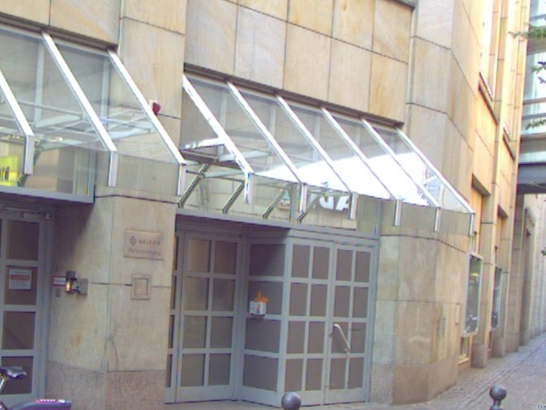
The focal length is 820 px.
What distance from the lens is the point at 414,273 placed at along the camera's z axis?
12.8 metres

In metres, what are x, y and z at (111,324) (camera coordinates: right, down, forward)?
(-1.66, 1.18, 8.43)

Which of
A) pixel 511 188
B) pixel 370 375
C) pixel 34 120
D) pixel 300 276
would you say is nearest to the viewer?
pixel 34 120

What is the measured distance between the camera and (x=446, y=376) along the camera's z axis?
15.7m

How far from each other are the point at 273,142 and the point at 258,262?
5.24ft

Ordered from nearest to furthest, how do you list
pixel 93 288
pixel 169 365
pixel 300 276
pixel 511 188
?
pixel 93 288, pixel 169 365, pixel 300 276, pixel 511 188

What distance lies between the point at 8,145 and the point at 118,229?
2552 mm

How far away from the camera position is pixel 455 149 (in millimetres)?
15132

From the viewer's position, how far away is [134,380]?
867 centimetres

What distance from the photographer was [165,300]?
10709mm

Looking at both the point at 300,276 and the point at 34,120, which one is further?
the point at 300,276

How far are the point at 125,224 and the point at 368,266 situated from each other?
4.97m

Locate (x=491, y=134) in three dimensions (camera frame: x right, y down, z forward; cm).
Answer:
(481, -146, 2088)

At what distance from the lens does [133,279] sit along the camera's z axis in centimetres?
864

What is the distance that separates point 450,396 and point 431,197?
3.50 metres

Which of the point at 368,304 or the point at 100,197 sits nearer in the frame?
the point at 100,197

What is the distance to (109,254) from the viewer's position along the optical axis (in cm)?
844

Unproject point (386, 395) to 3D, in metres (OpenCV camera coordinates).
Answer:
(1.61, 2.65, 12.30)

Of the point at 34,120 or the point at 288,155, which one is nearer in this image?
the point at 34,120

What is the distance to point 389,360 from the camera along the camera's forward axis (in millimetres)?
12386

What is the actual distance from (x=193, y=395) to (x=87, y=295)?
2.77m

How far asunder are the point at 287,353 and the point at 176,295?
1700 mm

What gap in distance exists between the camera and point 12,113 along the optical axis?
658cm
